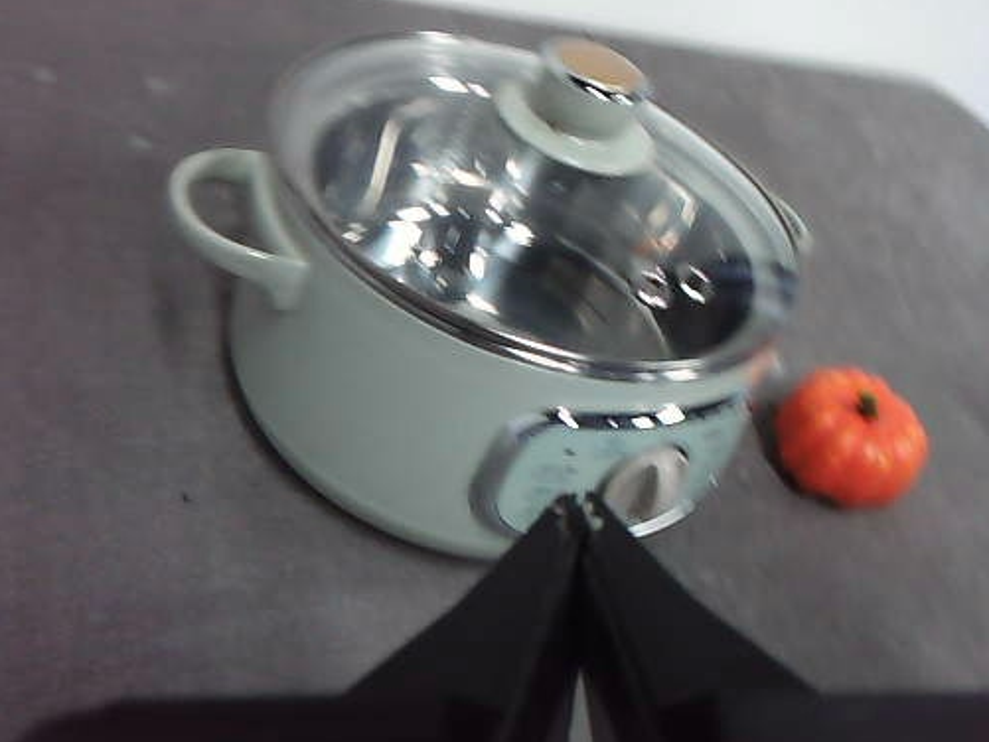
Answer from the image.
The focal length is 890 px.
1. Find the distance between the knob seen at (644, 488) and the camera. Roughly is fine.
Roughly 35 cm.
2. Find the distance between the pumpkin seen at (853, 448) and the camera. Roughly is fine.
Roughly 49 cm.
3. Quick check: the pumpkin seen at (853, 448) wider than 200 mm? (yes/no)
No.
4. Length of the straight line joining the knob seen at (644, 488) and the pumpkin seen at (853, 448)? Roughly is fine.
Roughly 18 cm.
